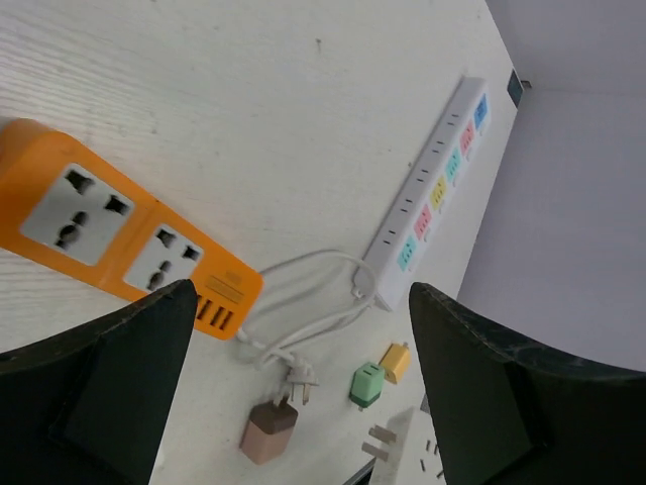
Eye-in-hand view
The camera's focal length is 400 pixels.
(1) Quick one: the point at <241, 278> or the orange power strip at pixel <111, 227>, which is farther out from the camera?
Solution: point at <241, 278>
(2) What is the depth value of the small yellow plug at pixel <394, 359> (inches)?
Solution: 22
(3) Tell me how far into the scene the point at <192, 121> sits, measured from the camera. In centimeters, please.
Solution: 22
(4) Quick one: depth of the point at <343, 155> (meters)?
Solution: 0.35
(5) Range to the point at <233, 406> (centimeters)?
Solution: 33
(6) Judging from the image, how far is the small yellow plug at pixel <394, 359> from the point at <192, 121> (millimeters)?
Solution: 453
